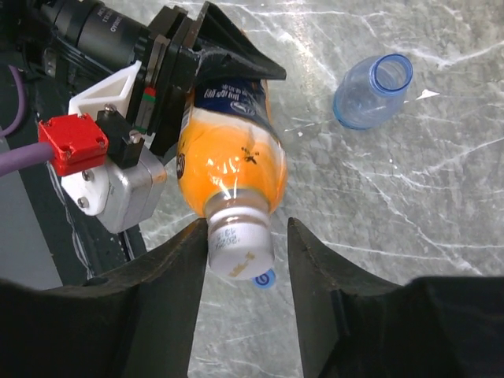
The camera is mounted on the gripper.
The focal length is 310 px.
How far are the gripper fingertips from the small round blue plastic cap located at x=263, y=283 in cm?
31.9
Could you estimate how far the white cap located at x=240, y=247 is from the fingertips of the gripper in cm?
2.0
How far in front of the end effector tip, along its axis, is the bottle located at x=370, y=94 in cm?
14.1
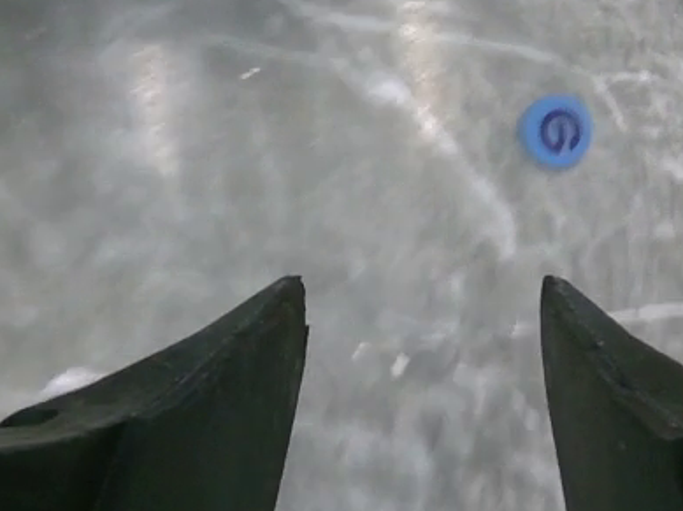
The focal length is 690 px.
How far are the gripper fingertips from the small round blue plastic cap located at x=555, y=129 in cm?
18.0
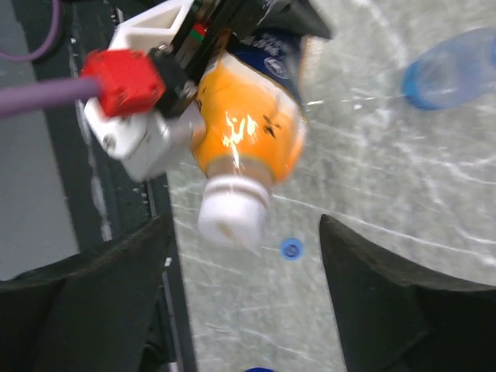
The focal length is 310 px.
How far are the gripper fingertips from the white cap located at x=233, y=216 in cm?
2.6
